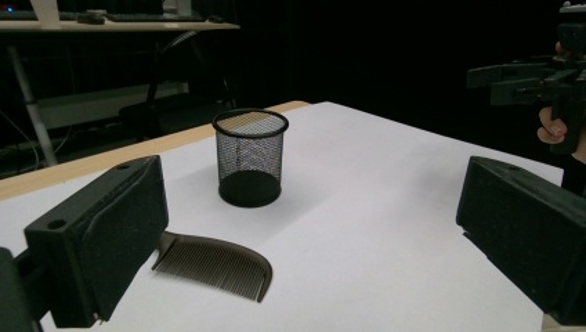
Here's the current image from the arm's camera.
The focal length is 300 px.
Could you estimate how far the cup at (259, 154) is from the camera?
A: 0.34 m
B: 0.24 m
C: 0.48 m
A: 0.34 m
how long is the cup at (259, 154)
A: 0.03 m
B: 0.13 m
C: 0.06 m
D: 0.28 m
B: 0.13 m
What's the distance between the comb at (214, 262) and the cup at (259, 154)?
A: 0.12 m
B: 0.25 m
A: 0.12 m
